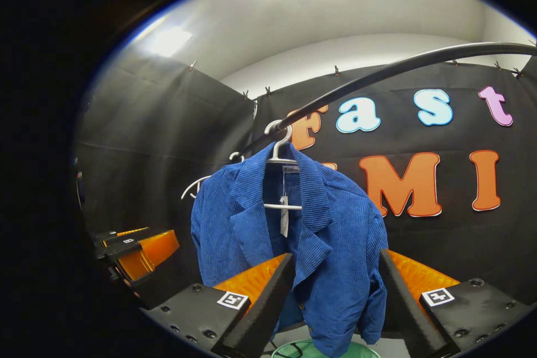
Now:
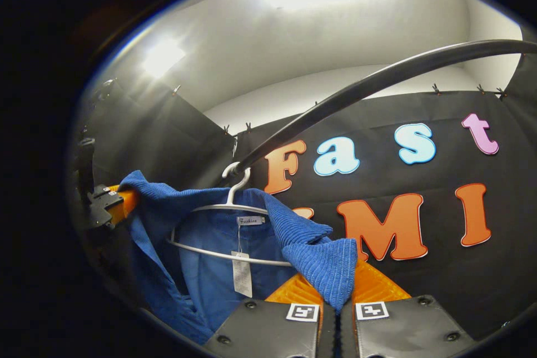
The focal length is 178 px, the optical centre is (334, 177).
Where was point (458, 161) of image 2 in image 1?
[474, 128]
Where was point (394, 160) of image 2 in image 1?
[414, 121]
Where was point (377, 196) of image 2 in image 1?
[397, 153]
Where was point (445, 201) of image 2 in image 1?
[460, 164]
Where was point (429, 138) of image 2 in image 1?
[447, 103]
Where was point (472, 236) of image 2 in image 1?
[483, 201]
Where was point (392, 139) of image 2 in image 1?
[411, 101]
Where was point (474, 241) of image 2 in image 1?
[485, 206]
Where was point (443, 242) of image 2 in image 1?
[456, 202]
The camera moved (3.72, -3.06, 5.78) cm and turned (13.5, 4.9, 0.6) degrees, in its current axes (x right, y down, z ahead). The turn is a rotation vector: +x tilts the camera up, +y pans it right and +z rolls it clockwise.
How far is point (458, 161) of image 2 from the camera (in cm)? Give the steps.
Match in image 1: (474, 128)
Lens distortion: too large to triangulate
Depth ≈ 73.1 cm
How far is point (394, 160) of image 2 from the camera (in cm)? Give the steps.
Match in image 1: (414, 121)
Lens distortion: too large to triangulate
Depth ≈ 84.0 cm
